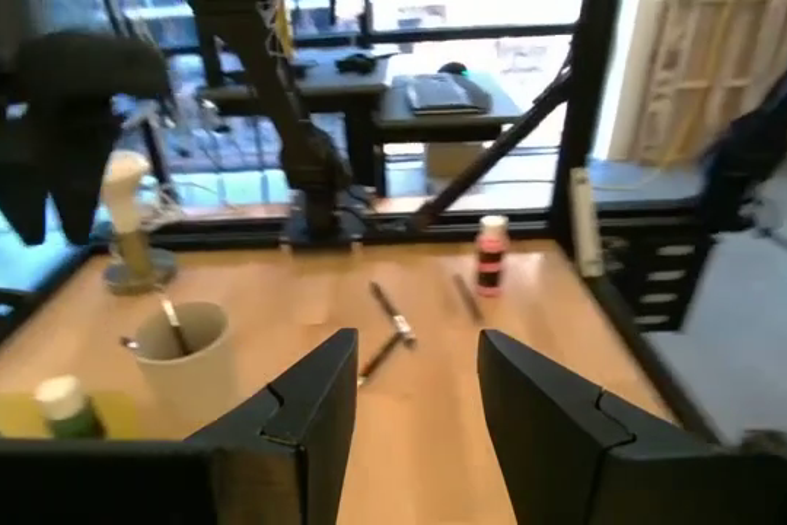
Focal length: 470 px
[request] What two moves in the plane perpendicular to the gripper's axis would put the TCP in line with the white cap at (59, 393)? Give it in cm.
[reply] 24.2 to the left; 14.9 down
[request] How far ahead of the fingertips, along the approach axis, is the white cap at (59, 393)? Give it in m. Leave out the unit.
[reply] 0.194
